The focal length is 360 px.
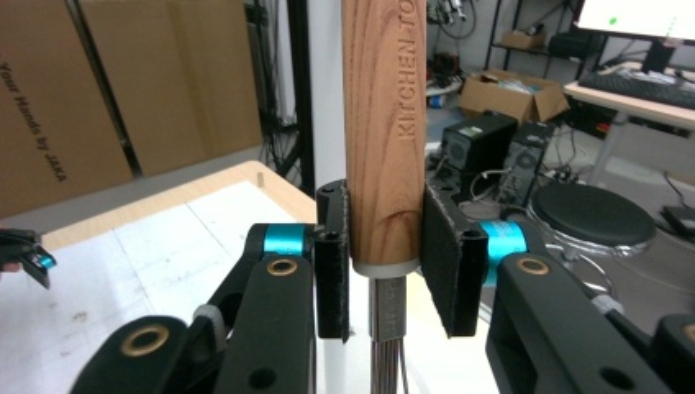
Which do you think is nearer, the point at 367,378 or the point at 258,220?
the point at 367,378

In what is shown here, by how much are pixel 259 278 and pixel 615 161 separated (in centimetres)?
272.6

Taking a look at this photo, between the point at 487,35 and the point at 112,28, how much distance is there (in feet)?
8.786

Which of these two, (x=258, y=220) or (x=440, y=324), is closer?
(x=440, y=324)

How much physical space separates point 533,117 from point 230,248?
2317 mm

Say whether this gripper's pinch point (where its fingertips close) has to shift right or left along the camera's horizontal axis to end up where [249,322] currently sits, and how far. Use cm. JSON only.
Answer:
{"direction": "left", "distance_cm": 2.4}

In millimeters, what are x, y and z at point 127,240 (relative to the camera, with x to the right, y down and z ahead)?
(-371, 74, 597)

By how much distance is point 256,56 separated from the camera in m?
2.120

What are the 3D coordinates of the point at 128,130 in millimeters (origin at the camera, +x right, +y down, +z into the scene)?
(-1099, -332, 1783)

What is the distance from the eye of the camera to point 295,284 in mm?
64

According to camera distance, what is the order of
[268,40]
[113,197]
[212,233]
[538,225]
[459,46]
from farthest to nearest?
[459,46] → [113,197] → [268,40] → [538,225] → [212,233]

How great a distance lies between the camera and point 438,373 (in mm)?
401

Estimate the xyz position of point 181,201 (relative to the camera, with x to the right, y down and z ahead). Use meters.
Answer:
(-0.333, 0.009, 0.714)

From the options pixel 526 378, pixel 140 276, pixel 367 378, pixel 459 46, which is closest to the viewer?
pixel 526 378

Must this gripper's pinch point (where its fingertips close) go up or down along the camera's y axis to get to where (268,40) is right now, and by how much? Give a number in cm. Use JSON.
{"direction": "up", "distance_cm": 71.2}

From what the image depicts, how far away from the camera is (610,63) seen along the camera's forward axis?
4.856ft

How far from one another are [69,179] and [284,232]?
6.929 ft

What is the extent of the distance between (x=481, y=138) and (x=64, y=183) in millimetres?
1983

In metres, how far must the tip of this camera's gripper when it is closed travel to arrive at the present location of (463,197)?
1.752

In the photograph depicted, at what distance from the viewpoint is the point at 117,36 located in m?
1.596

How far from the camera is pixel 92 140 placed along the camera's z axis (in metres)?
1.714

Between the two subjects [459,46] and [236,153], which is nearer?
[236,153]

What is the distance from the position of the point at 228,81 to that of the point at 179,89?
0.885 ft

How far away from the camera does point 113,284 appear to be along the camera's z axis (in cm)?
51.6

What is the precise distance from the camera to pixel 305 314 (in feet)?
0.184

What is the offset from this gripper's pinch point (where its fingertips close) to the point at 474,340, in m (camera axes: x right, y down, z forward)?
(0.146, 0.169, 0.320)

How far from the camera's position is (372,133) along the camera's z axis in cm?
8.9
